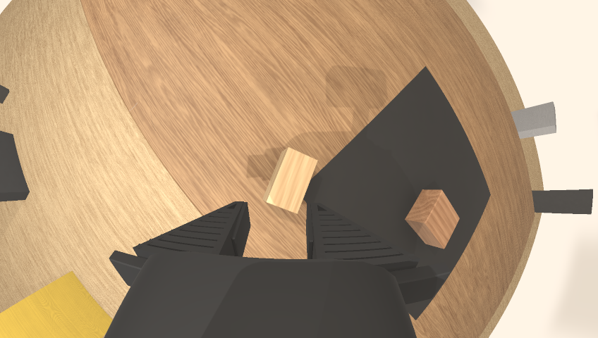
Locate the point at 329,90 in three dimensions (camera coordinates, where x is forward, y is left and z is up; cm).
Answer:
(27.4, -4.0, 10.4)

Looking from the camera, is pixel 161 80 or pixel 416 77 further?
pixel 416 77

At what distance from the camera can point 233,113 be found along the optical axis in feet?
0.784

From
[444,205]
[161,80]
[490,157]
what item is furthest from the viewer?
[490,157]

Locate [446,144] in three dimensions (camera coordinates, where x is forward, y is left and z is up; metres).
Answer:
(0.332, -0.267, 0.044)

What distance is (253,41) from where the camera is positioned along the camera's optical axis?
9.84 inches

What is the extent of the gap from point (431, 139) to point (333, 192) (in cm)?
20.4

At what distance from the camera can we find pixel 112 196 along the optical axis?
909 millimetres

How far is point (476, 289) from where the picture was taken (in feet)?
1.197

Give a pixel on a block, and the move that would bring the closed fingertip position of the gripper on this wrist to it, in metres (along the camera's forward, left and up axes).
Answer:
(290,180), offset (0.106, -0.002, 0.012)

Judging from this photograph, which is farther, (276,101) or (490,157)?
(490,157)

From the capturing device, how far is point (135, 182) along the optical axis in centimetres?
95.8

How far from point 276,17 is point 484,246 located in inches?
25.24

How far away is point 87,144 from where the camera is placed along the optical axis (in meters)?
0.867

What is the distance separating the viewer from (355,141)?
0.277 meters

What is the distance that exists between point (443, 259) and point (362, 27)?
0.436 meters

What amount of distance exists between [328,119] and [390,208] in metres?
0.150

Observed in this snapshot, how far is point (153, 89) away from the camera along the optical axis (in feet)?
0.698
